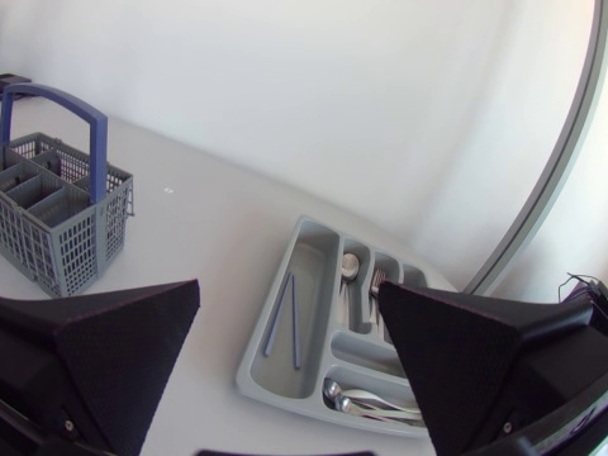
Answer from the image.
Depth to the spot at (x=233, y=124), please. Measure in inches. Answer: 29.1 inches
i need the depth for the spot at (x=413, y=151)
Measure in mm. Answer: 740 millimetres
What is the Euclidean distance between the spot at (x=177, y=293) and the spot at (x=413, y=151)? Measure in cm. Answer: 77.2 centimetres
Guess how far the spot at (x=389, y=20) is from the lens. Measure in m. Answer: 0.578 metres
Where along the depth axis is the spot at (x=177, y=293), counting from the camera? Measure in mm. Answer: 92 millimetres
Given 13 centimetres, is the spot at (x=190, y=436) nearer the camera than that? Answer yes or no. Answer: no
